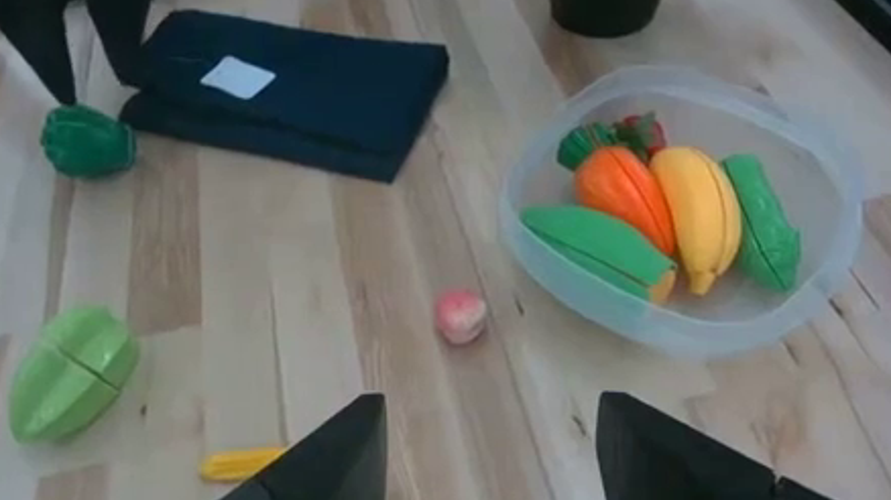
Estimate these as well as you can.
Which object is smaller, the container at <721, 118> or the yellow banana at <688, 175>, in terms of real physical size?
The yellow banana
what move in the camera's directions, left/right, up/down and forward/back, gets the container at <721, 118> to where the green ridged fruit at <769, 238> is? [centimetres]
0.3 centimeters right, then 7.7 centimeters down, then 5.1 centimeters back
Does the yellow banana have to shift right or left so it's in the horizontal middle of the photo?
Left
